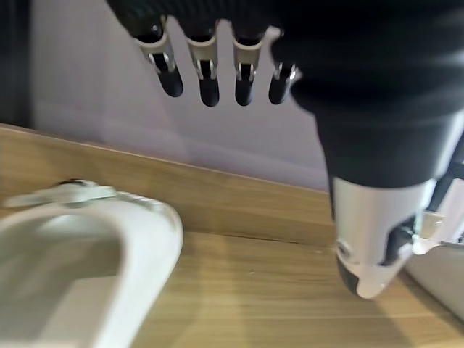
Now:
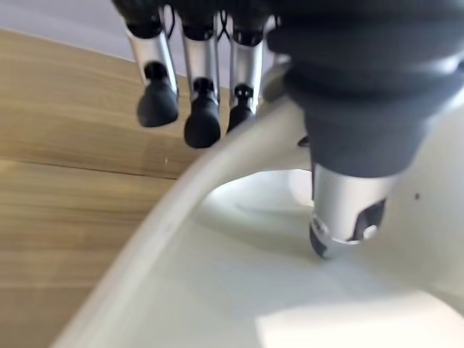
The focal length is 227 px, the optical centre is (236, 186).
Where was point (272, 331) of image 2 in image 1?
out of view
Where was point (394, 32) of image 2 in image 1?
on the gripper
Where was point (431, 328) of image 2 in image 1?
out of view
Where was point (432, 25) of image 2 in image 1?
on the gripper
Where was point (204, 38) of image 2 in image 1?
on the gripper
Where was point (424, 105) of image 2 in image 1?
on the gripper
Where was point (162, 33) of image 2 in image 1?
on the gripper
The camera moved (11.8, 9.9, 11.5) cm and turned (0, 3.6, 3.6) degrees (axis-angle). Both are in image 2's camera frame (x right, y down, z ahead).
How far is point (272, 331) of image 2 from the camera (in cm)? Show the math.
Match in image 1: out of view, so can't triangulate
Depth by eye ≈ 10.5 cm
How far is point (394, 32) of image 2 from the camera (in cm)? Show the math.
Match in image 1: it moves with the camera, so can't triangulate
Depth by eye ≈ 4.3 cm
